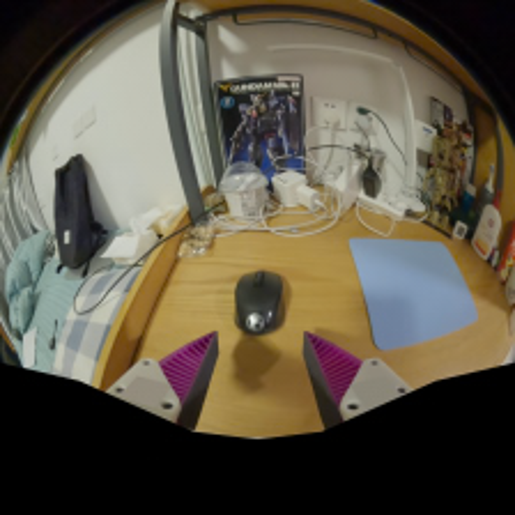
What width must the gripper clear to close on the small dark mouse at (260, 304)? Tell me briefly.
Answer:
roughly 5.4 centimetres
